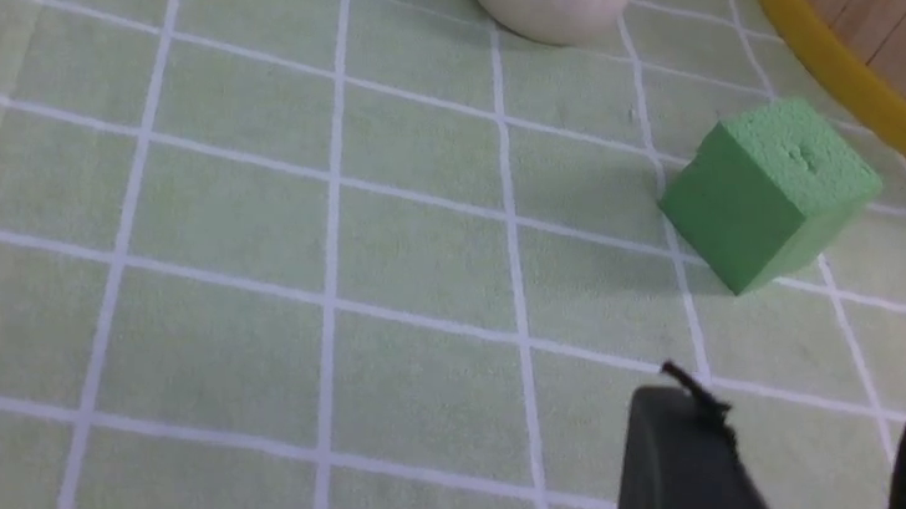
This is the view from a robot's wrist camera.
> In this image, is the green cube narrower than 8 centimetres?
yes
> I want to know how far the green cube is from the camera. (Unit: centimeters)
27.9 centimetres
